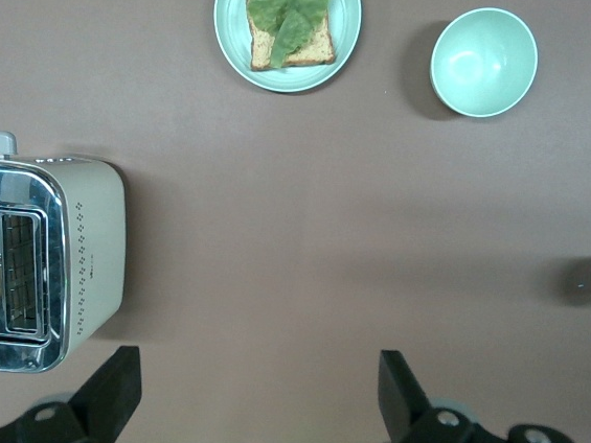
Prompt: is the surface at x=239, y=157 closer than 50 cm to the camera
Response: No.

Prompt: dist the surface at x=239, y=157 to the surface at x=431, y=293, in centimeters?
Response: 36.2

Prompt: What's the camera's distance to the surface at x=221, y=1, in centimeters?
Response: 54.3

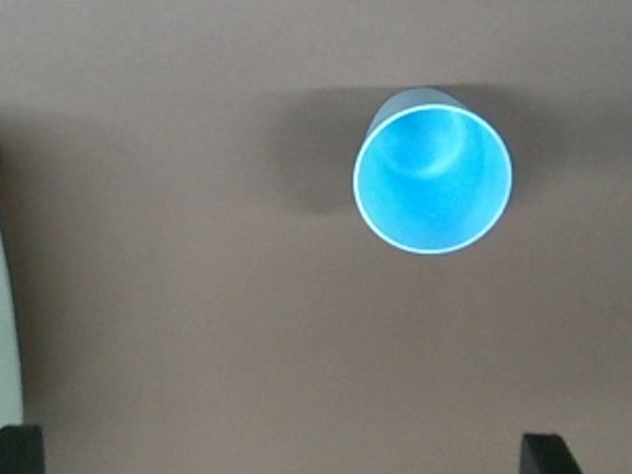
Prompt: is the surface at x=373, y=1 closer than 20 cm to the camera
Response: No.

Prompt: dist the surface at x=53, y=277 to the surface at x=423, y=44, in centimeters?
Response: 27.1

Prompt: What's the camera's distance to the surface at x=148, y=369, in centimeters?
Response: 53.8

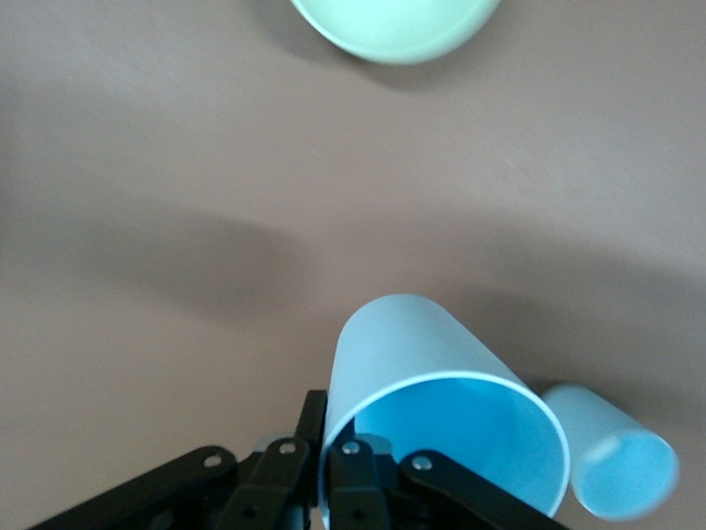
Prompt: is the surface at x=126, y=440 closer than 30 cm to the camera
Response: No.

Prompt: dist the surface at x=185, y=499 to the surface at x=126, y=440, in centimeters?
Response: 32.2

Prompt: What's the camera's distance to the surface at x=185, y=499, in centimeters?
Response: 9.9

